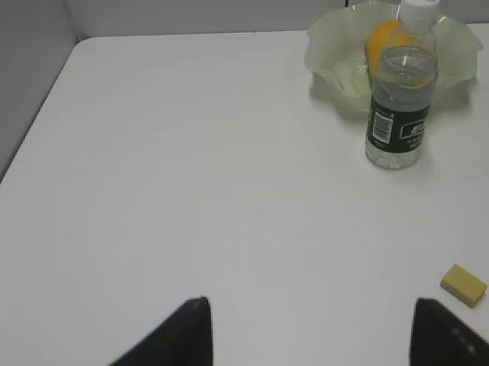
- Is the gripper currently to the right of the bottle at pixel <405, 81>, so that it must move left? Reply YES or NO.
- NO
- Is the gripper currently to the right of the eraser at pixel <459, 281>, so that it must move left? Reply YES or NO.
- NO
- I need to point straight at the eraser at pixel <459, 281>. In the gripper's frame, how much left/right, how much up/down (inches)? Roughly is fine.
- 5 inches to the right, then 5 inches down
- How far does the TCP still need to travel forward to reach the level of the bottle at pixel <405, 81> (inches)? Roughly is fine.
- Roughly 13 inches
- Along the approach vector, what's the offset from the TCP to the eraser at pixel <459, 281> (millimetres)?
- Roughly 236 millimetres
